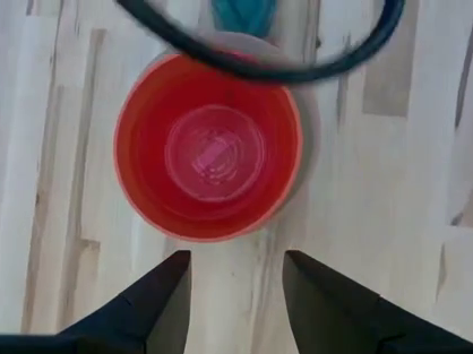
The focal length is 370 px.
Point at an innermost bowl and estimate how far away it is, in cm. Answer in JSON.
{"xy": [209, 140], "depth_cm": 34.3}
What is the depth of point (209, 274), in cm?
39.4
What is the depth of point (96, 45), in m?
0.423
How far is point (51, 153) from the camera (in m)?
0.429
